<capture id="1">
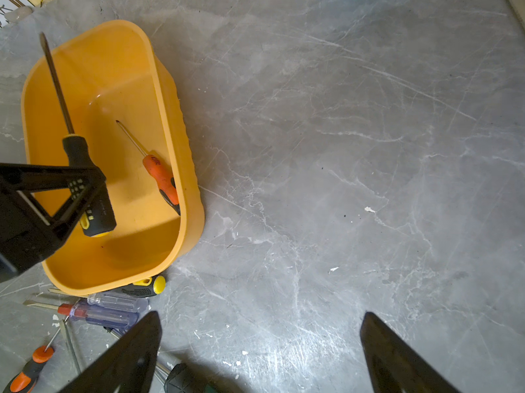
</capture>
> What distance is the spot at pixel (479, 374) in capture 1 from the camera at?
I'd say 21.0 cm.
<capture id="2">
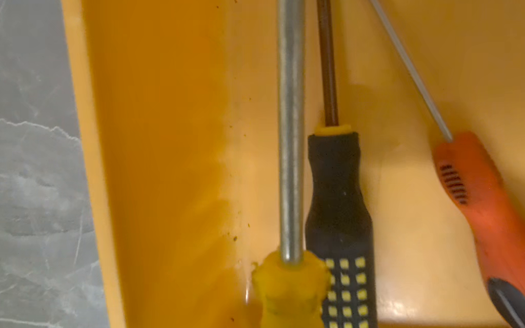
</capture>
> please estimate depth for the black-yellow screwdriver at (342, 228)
Its depth is about 12.2 cm.
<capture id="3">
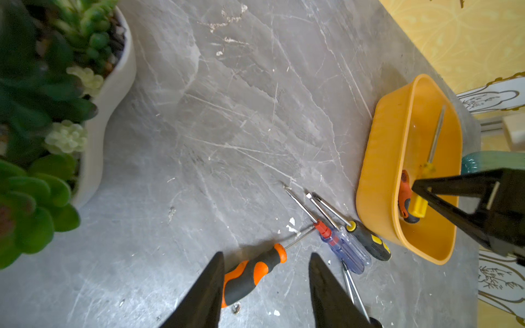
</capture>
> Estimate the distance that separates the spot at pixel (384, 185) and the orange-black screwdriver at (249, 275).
Just about 19.3 cm.
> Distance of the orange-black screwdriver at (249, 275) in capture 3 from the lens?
About 17.4 cm.
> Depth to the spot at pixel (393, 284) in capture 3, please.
It's about 30.8 cm away.
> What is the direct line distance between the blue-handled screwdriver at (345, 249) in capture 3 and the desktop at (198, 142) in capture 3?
It comes to 22.4 cm.
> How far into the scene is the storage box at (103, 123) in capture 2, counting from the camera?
9.4 cm or so.
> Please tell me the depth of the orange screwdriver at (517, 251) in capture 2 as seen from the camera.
Approximately 11.4 cm.
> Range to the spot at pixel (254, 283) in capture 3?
Somewhere near 17.5 cm.
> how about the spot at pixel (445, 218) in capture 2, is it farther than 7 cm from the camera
yes
